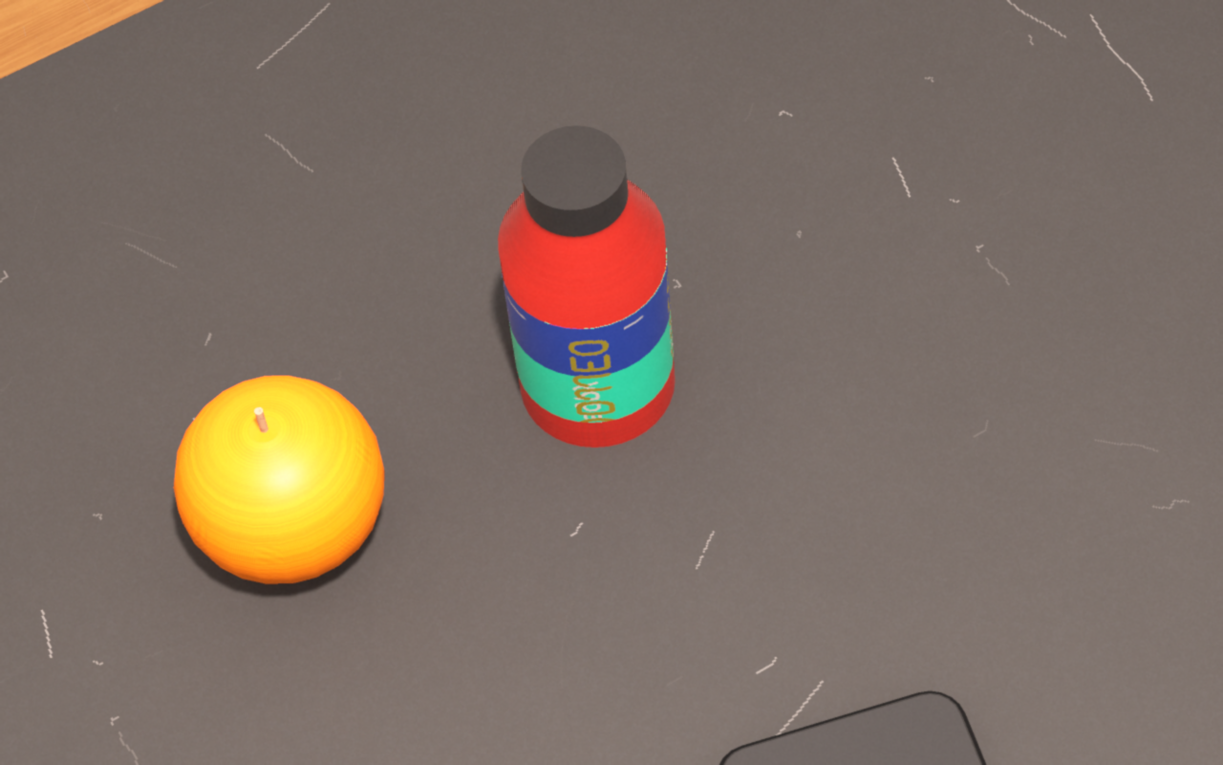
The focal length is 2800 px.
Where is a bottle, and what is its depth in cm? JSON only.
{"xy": [587, 292], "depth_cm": 81.1}
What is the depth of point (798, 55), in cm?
96.0
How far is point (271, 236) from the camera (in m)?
0.931
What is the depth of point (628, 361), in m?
0.844
